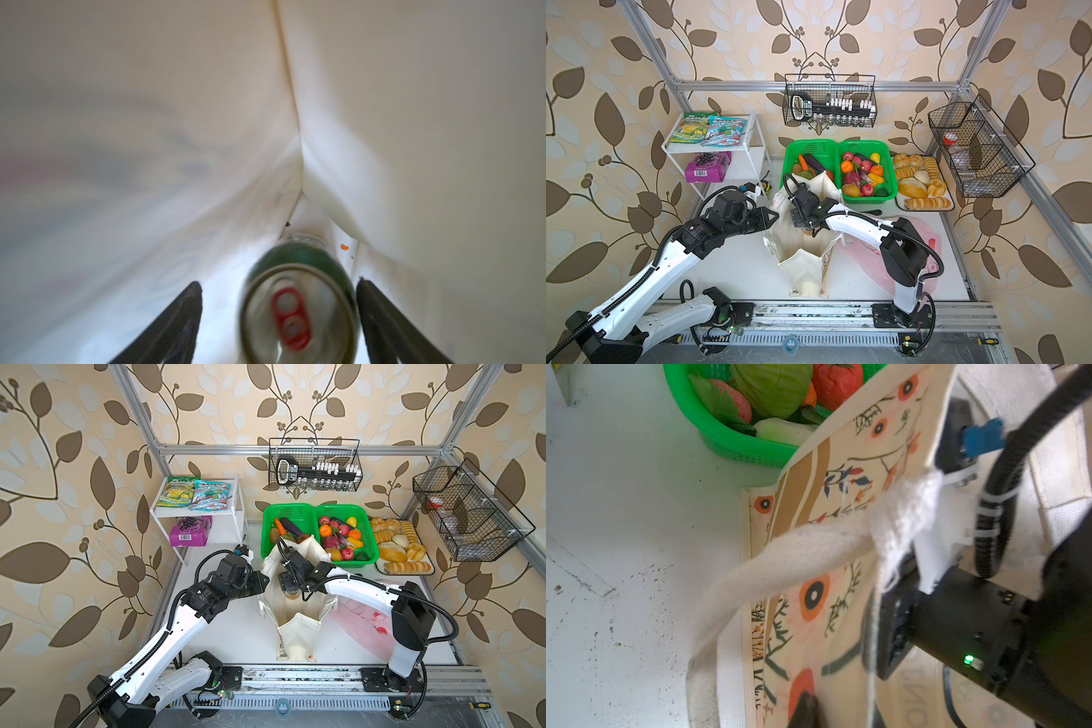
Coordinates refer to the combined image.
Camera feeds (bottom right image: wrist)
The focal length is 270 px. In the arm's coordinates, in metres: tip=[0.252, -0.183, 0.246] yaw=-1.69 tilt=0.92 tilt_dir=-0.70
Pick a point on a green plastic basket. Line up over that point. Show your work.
Green plastic basket: at (685, 397)
Going straight down, the gripper lands at: (780, 691)
Offset right in the picture: about -0.053 m
Offset up in the picture: about 0.197 m
Picture right, in the arm's axes = (cos(yaw), sin(yaw)) = (cos(-1.69), sin(-1.69)) = (-0.119, -0.993)
Picture up, in the arm's axes = (-sin(yaw), cos(yaw)) = (0.993, -0.119)
Move = offset right * picture right + offset up * picture up = -0.053 * (-0.119, -0.993) + 0.197 * (0.993, -0.119) = (0.202, 0.029) m
Target = tip + move = (0.252, -0.183) + (0.202, 0.029) = (0.454, -0.154) m
Distance to move = sqrt(0.202^2 + 0.029^2) = 0.204 m
Lined up before moving (within 0.02 m)? 0.204 >= 0.02, so no
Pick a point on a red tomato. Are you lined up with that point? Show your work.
Red tomato: at (836, 372)
Going straight down, the gripper lands at: (780, 691)
Offset right in the picture: about 0.104 m
Offset up in the picture: about 0.328 m
Picture right, in the arm's axes = (cos(yaw), sin(yaw)) = (cos(-1.69), sin(-1.69)) = (-0.119, -0.993)
Picture up, in the arm's axes = (-sin(yaw), cos(yaw)) = (0.993, -0.119)
Move = offset right * picture right + offset up * picture up = 0.104 * (-0.119, -0.993) + 0.328 * (0.993, -0.119) = (0.313, -0.142) m
Target = tip + move = (0.252, -0.183) + (0.313, -0.142) = (0.565, -0.325) m
Distance to move = sqrt(0.313^2 + (-0.142)^2) = 0.344 m
Lined up (within 0.02 m)? 0.344 >= 0.02, so no
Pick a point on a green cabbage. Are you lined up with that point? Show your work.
Green cabbage: at (772, 364)
Going straight down, the gripper lands at: (780, 691)
Offset right in the picture: about 0.016 m, ignoring height (the point only appears left of the landing spot because of the viewpoint)
Offset up in the picture: about 0.271 m
Picture right, in the arm's axes = (cos(yaw), sin(yaw)) = (cos(-1.69), sin(-1.69)) = (-0.119, -0.993)
Picture up, in the arm's axes = (-sin(yaw), cos(yaw)) = (0.993, -0.119)
Move = offset right * picture right + offset up * picture up = 0.016 * (-0.119, -0.993) + 0.271 * (0.993, -0.119) = (0.267, -0.048) m
Target = tip + move = (0.252, -0.183) + (0.267, -0.048) = (0.519, -0.231) m
Distance to move = sqrt(0.267^2 + (-0.048)^2) = 0.271 m
Lined up (within 0.02 m)? 0.271 >= 0.02, so no
